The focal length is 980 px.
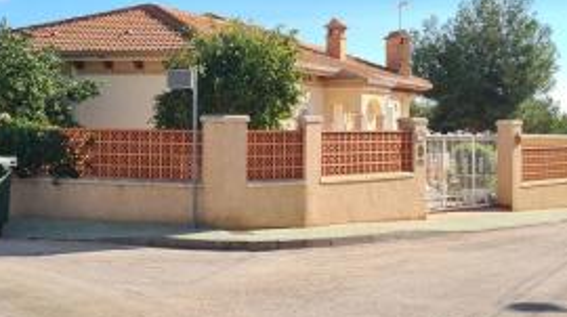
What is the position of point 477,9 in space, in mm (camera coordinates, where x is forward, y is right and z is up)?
(50674, 10155, 7795)

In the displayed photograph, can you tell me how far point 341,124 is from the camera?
1131 inches

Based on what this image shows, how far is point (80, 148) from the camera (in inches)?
714

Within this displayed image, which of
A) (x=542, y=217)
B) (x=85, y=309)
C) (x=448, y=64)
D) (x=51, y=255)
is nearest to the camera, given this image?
(x=85, y=309)

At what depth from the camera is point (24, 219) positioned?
59.8ft

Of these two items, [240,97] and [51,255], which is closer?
[51,255]

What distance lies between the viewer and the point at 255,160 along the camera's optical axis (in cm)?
1737

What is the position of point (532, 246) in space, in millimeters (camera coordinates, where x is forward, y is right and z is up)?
(16419, 4190, -1482)

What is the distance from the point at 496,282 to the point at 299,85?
894 centimetres

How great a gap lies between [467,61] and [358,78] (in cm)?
2235

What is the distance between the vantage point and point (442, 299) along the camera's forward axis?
10.7 m

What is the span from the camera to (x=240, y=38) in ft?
64.4

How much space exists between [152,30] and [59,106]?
186 inches

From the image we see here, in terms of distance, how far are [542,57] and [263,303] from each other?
41.8m

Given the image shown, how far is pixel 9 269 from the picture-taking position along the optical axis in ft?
41.0

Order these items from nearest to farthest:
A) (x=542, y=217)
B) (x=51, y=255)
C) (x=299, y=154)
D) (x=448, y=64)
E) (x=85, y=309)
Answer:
1. (x=85, y=309)
2. (x=51, y=255)
3. (x=299, y=154)
4. (x=542, y=217)
5. (x=448, y=64)

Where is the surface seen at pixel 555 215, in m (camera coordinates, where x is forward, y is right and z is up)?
(23.00, 6.42, -1.34)

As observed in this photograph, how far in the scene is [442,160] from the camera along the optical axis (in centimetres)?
2258

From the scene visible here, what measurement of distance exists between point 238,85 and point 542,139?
9671 millimetres

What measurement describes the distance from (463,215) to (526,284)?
9.61 metres

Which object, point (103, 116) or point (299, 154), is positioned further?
point (103, 116)

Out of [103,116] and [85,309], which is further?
[103,116]

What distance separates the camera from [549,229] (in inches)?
786
